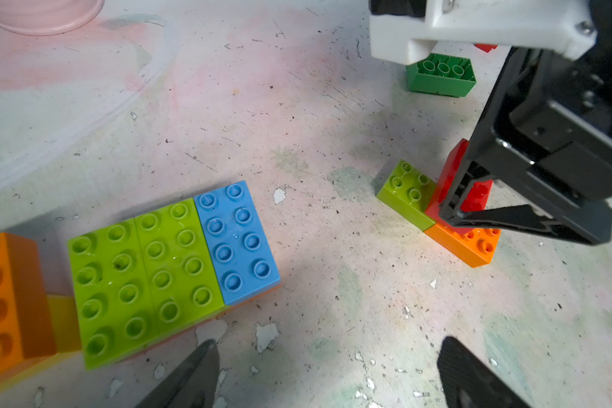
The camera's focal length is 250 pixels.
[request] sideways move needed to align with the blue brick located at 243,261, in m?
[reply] 0.049 m to the left
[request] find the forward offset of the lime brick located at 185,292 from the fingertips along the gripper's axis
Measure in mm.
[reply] 36 mm
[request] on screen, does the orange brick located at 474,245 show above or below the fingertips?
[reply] Above
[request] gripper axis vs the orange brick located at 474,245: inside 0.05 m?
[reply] No
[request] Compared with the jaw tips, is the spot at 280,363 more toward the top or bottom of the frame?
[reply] Bottom
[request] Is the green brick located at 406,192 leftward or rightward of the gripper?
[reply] Right
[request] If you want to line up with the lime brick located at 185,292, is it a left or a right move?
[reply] Left
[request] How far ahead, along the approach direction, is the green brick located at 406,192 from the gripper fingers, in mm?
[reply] 114 mm
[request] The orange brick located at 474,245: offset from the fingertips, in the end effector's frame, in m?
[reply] 0.108 m to the right / 0.027 m down / 0.092 m forward
